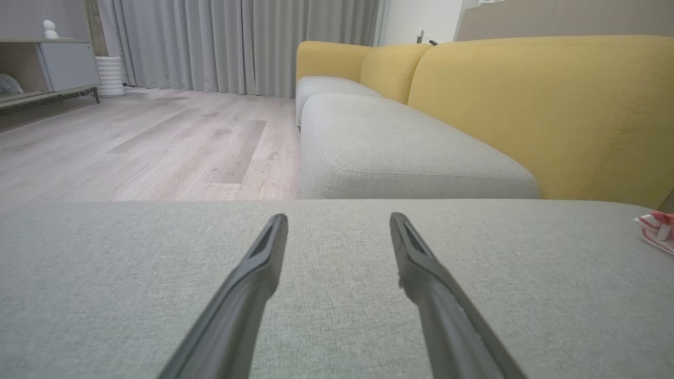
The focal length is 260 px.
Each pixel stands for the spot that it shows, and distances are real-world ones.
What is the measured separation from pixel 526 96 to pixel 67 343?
979 millimetres

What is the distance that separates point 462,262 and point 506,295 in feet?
0.134

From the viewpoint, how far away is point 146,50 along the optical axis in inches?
111.89

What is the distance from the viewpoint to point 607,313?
18.3 cm

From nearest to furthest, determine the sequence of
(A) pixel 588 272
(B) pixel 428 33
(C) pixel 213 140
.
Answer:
1. (A) pixel 588 272
2. (C) pixel 213 140
3. (B) pixel 428 33

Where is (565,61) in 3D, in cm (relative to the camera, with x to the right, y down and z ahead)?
(57.3, -34.8, 61.6)

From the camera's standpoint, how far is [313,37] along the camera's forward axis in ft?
10.017

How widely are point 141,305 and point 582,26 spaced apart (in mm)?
1360

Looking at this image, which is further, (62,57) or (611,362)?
(62,57)

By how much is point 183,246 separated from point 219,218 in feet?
0.178

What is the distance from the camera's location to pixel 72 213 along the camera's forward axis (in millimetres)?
263

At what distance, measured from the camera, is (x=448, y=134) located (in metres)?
0.773

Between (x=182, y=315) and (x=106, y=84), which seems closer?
(x=182, y=315)

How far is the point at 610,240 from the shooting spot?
0.936ft

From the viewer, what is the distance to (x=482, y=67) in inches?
35.60

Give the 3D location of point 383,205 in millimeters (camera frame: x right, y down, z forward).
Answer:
(58, 6, 326)

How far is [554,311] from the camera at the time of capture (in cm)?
18.1

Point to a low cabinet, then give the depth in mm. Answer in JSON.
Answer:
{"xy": [63, 63], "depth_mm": 1723}
